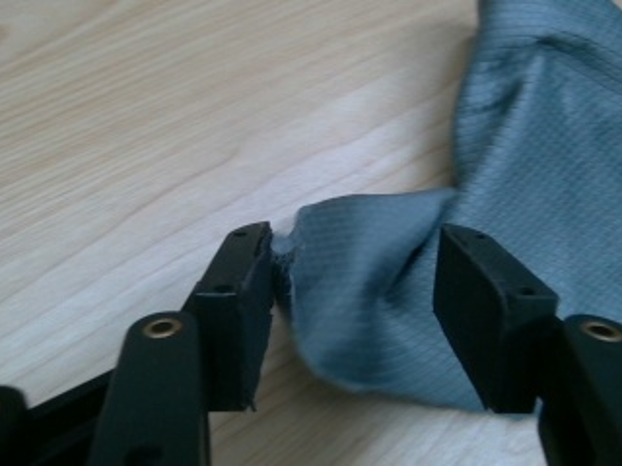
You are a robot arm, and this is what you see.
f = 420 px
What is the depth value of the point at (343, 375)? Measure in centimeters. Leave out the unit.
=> 10.5
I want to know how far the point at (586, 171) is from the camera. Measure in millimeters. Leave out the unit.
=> 158
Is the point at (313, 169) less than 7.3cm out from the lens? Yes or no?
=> No
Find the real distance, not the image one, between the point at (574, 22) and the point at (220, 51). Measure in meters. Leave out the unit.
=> 0.138
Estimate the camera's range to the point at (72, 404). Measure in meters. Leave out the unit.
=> 0.063
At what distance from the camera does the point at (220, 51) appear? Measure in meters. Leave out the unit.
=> 0.169
